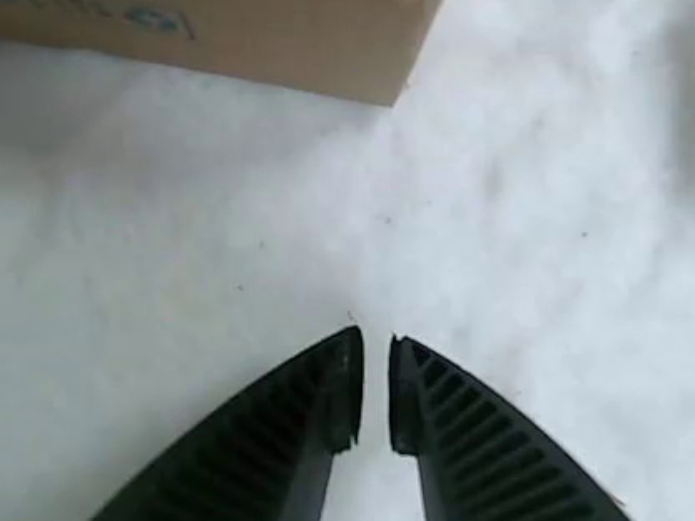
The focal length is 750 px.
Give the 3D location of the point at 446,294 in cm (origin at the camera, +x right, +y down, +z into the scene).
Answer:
(1.9, 0.7, 14.5)

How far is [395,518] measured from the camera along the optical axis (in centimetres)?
14.1

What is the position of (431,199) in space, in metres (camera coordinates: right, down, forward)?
(0.016, -0.012, 0.146)

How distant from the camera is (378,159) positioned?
0.15 meters

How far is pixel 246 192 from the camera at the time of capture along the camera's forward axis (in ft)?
0.48

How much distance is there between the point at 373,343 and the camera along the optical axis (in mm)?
144

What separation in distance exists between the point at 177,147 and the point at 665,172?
9.5cm

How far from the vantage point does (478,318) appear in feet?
0.47

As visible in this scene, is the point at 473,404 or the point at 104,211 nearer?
the point at 473,404

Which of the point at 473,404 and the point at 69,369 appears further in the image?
the point at 69,369

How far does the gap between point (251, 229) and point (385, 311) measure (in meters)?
0.03

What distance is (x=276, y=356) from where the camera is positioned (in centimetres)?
14.4

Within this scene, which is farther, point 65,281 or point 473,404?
point 65,281

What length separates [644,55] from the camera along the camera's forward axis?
0.15m

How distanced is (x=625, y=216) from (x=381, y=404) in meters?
0.06

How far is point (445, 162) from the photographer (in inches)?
5.76

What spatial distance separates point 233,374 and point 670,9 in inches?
4.45

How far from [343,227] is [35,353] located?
0.06m

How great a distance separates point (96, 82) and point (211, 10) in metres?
0.04

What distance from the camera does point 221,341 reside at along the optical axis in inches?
5.66

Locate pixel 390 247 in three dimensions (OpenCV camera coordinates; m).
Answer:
(0.008, -0.002, 0.145)
